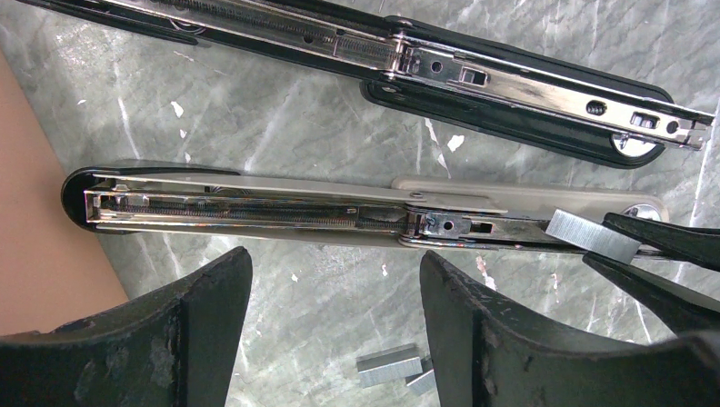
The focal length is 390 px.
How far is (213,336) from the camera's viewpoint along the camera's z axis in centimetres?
10.5

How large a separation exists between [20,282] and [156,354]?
0.325 ft

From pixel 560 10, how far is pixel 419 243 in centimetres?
12.4

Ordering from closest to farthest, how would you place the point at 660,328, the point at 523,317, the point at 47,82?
the point at 523,317 < the point at 47,82 < the point at 660,328

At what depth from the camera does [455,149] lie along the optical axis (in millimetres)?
193

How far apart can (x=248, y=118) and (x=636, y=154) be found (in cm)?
18.9

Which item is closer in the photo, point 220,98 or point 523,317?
point 523,317

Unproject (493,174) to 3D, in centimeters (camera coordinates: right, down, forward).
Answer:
(6.7, -1.4, 20.0)

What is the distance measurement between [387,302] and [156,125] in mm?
144

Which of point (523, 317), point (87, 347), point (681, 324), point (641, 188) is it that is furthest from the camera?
point (641, 188)

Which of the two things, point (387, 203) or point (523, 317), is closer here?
point (523, 317)

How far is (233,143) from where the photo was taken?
0.178 m

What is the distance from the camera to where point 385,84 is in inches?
6.10

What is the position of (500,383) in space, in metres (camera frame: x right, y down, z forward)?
(0.025, 0.033, 0.070)

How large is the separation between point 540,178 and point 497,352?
0.502 ft

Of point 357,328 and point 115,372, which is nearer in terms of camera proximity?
point 115,372

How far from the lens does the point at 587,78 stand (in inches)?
7.00

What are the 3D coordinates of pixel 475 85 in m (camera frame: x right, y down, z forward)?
(0.045, -0.046, 0.156)

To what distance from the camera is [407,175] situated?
193mm

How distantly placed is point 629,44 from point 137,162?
0.236 m

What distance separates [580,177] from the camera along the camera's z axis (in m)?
0.206

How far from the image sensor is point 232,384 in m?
0.217

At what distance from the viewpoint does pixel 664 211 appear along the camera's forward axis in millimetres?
219
